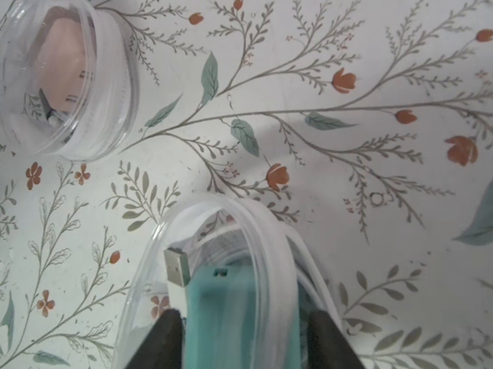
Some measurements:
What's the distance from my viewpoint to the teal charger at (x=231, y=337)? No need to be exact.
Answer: approx. 11 cm
